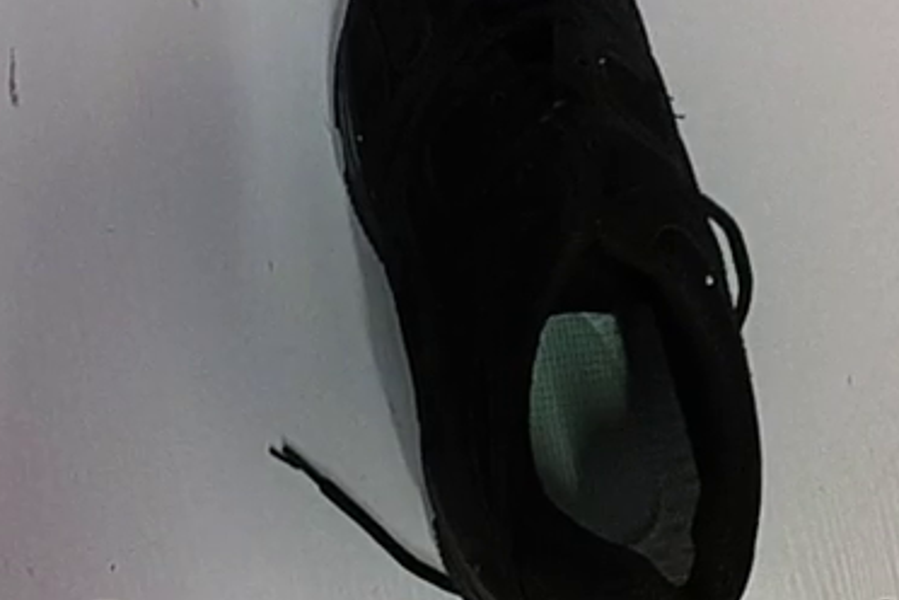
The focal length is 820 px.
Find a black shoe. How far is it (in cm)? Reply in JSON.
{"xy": [535, 211], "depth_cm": 19.0}
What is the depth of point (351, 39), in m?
0.260
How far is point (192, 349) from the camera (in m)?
0.274
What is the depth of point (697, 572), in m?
0.163
